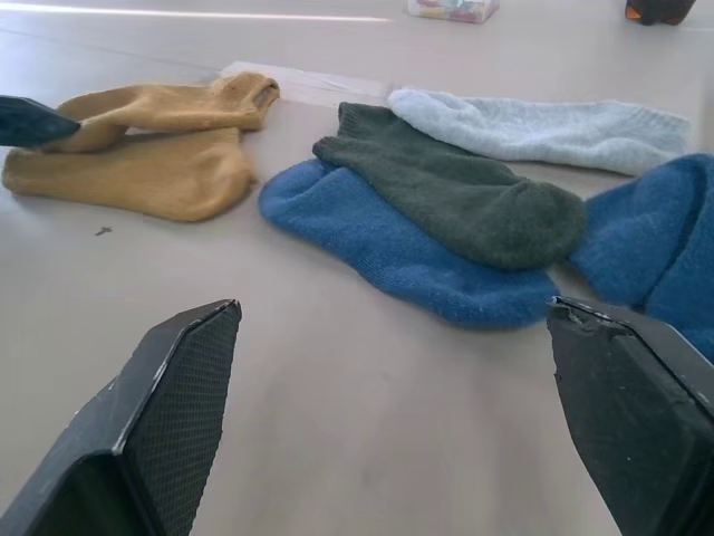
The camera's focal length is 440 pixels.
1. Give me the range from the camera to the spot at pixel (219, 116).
11.7 inches
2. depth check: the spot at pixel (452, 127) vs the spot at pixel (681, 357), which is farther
The spot at pixel (452, 127)
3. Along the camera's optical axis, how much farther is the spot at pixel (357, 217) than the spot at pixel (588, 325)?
5.6 inches
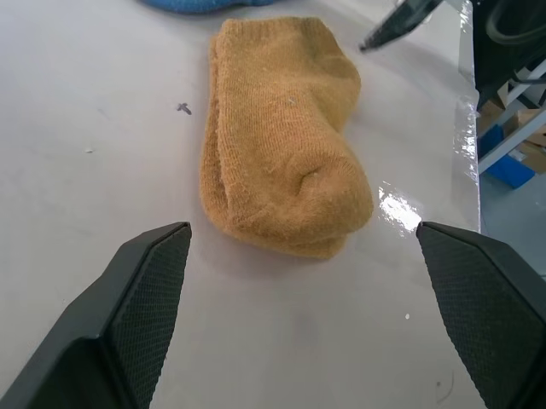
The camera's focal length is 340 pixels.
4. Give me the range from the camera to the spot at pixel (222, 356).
4.2 inches
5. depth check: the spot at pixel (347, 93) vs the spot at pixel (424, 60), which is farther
The spot at pixel (424, 60)
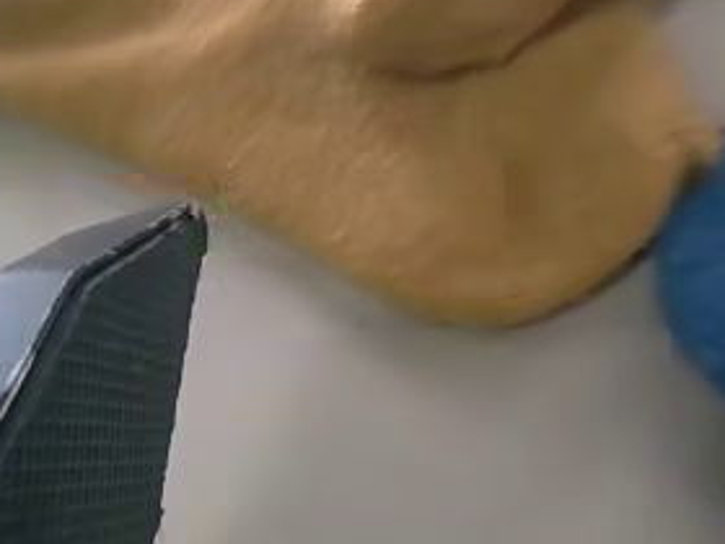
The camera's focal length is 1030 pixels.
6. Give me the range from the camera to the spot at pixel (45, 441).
2.8 inches
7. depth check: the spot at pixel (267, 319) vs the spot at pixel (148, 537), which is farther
The spot at pixel (267, 319)
